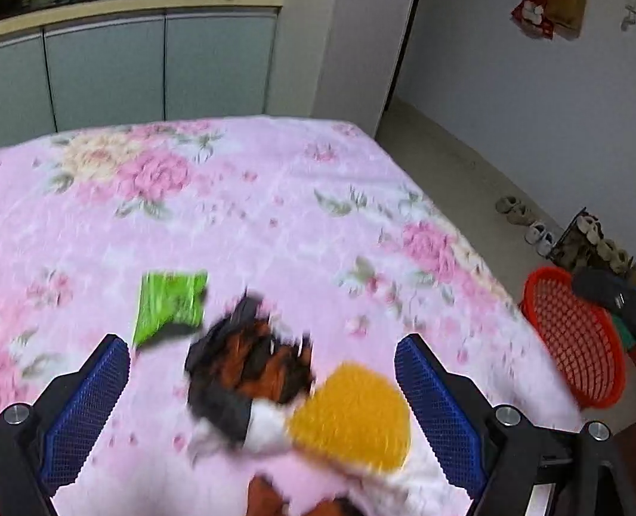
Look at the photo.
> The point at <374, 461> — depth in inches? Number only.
7.0
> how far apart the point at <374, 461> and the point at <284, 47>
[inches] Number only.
47.5
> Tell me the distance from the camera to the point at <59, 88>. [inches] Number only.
30.7
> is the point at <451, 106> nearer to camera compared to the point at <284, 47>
no
